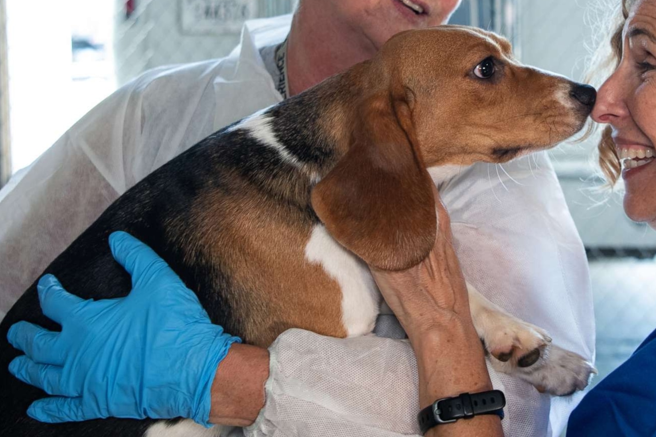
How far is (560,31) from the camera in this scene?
4.92 meters

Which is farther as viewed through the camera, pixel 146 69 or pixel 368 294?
pixel 146 69

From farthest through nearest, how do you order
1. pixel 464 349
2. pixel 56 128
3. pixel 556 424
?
pixel 56 128 → pixel 556 424 → pixel 464 349

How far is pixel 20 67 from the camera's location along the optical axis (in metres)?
5.33

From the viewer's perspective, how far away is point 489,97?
1.58 metres

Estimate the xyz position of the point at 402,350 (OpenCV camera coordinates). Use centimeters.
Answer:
(13, 23, 144)

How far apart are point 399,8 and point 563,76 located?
413 millimetres

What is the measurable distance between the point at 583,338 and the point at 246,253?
71cm

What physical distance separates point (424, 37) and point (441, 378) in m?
0.69

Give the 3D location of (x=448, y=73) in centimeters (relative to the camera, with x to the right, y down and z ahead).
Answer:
(24, -29, 157)

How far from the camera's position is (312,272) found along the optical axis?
1556 mm

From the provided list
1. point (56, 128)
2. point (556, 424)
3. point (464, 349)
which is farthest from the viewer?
point (56, 128)

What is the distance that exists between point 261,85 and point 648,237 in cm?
381

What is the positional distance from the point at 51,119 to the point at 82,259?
3.87m

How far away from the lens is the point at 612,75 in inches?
56.8

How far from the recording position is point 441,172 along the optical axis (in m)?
1.65

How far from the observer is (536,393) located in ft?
4.80

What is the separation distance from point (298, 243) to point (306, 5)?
0.66 meters

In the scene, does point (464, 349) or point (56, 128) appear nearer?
point (464, 349)

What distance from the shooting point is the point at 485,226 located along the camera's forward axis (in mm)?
1668

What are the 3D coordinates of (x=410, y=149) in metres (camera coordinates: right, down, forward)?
(0.15, -0.12, 1.44)

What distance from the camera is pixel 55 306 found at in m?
1.57
